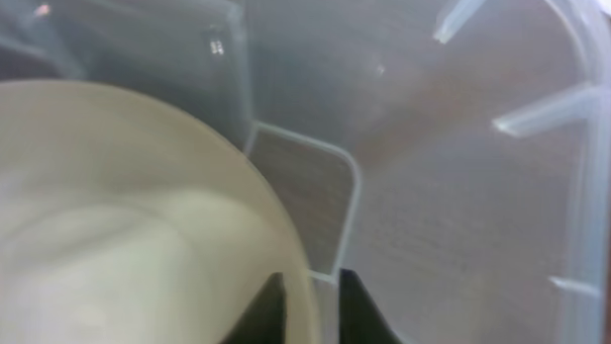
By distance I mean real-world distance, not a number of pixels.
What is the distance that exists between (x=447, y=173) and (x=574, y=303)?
0.375ft

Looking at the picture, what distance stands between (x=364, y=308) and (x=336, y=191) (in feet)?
0.41

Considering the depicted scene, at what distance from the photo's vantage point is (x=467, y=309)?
0.645 feet

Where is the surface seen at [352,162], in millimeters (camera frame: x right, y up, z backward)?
(29, 6, -203)

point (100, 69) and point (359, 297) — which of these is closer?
point (359, 297)

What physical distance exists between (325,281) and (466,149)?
12.8 cm

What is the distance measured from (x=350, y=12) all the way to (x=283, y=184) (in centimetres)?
13.2

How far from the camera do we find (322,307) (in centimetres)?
18.0

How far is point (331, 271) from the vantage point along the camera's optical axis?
18.6cm

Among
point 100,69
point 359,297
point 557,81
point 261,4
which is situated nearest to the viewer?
point 359,297

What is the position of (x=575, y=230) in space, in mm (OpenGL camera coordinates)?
(182, -39, -220)

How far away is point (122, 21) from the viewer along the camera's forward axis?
20.0cm

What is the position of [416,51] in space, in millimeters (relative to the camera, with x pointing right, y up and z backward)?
(78, 85, -230)

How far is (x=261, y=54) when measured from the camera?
21.0 cm

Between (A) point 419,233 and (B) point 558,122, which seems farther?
(B) point 558,122

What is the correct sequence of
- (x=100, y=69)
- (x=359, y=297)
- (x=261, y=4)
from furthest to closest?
(x=261, y=4), (x=100, y=69), (x=359, y=297)

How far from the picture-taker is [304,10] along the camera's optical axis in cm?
22.2

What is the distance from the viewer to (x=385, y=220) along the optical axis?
7.89 inches

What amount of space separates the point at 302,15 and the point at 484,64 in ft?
0.45

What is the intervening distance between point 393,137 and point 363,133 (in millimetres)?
21

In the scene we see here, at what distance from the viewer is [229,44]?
20.8 cm

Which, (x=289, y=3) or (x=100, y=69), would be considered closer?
(x=100, y=69)

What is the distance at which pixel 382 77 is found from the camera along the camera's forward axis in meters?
0.22
